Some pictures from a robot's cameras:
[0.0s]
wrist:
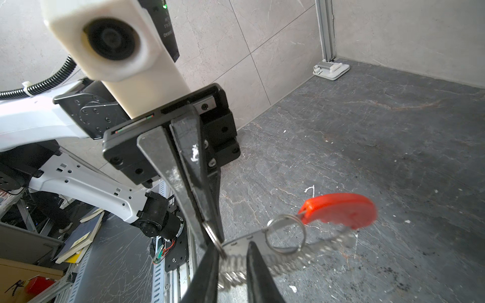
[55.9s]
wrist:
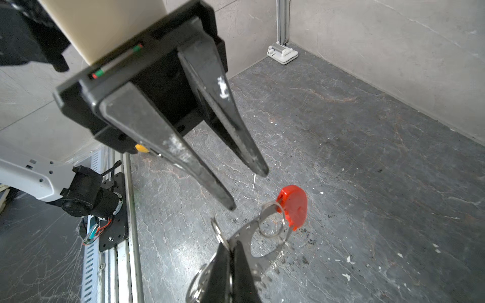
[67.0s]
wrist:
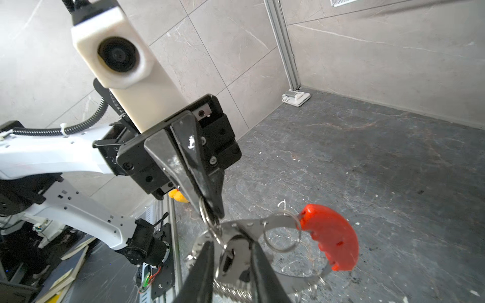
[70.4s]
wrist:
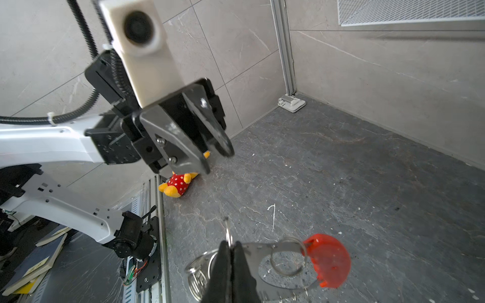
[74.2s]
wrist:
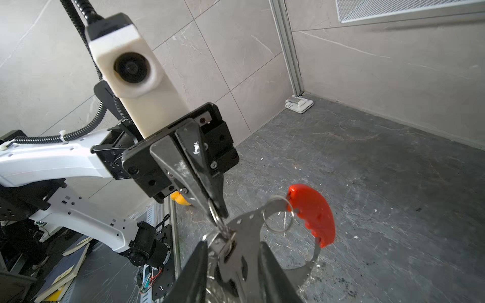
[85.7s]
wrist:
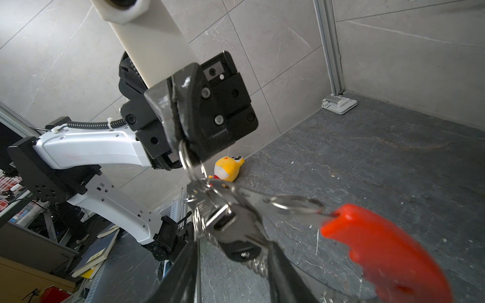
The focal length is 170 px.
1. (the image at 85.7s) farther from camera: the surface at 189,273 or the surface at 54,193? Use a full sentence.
Of the surface at 189,273 and the surface at 54,193, the more distant from the viewpoint is the surface at 54,193.
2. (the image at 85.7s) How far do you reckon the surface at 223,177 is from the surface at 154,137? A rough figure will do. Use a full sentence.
From the surface at 223,177 to the surface at 154,137 it is 47 centimeters.
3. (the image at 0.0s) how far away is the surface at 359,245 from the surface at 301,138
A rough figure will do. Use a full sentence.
As the crow flies, the surface at 301,138 to the surface at 359,245 is 27 centimeters.
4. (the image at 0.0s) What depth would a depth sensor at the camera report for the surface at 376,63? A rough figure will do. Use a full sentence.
Along the camera's viewing axis, the surface at 376,63 is 53 centimeters out.
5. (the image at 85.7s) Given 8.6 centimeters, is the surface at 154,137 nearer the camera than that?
nope
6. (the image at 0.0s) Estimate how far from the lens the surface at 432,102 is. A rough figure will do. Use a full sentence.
The depth of the surface at 432,102 is 37 centimeters.
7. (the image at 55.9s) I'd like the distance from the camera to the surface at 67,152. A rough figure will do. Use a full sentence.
From where the picture was taken, the surface at 67,152 is about 64 centimeters away.
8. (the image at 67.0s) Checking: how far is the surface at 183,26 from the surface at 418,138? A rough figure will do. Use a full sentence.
The straight-line distance between the surface at 183,26 and the surface at 418,138 is 71 centimeters.
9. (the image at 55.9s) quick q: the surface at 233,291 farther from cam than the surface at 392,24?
nope
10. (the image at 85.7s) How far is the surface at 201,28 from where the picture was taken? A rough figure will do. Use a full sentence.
The surface at 201,28 appears at a camera distance of 54 centimeters.
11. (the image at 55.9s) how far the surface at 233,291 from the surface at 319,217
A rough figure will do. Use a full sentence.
A straight line from the surface at 233,291 to the surface at 319,217 would be 32 centimeters long.
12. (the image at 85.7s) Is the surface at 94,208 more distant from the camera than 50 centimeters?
nope
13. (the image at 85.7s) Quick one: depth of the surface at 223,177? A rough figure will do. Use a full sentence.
By my estimate, the surface at 223,177 is 61 centimeters from the camera.
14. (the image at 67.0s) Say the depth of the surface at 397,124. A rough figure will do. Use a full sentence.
In camera coordinates, the surface at 397,124 has a depth of 42 centimeters.
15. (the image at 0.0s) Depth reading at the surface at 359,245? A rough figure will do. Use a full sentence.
Seen from the camera, the surface at 359,245 lies at a depth of 29 centimeters.
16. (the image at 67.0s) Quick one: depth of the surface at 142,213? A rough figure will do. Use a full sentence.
By my estimate, the surface at 142,213 is 73 centimeters from the camera.
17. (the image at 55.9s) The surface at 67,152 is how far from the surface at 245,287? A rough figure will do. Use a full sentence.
The actual distance between the surface at 245,287 and the surface at 67,152 is close to 85 centimeters.
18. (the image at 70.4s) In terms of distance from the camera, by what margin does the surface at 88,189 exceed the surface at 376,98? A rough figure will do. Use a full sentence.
Relative to the camera, the surface at 88,189 is deeper than the surface at 376,98 by 22 centimeters.
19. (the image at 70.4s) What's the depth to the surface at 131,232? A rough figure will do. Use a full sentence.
The surface at 131,232 has a depth from the camera of 45 centimeters.
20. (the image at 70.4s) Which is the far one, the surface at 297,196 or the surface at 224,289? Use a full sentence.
Between the surface at 297,196 and the surface at 224,289, the object deeper in the scene is the surface at 297,196.
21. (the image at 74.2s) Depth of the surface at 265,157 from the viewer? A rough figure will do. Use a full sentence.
The camera depth at the surface at 265,157 is 61 centimeters.
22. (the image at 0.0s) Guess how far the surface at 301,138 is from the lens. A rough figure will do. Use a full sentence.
The distance between the lens and the surface at 301,138 is 49 centimeters.
